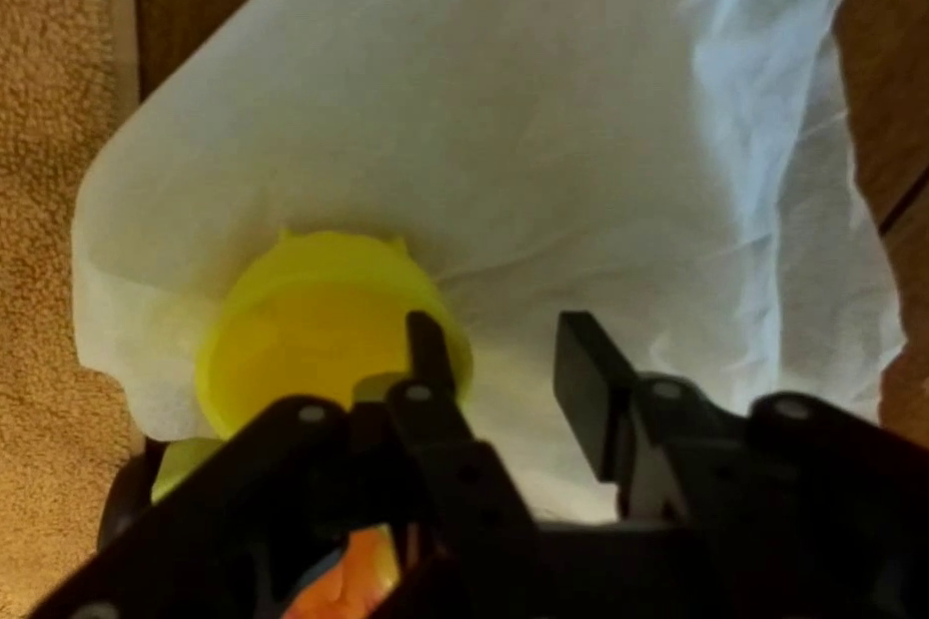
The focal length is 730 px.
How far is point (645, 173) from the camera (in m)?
0.159
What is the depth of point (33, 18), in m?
0.150
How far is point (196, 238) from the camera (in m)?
0.176
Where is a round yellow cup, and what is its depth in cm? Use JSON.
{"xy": [300, 340], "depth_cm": 16.8}
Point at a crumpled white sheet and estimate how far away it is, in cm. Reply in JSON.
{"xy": [506, 118], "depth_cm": 15.8}
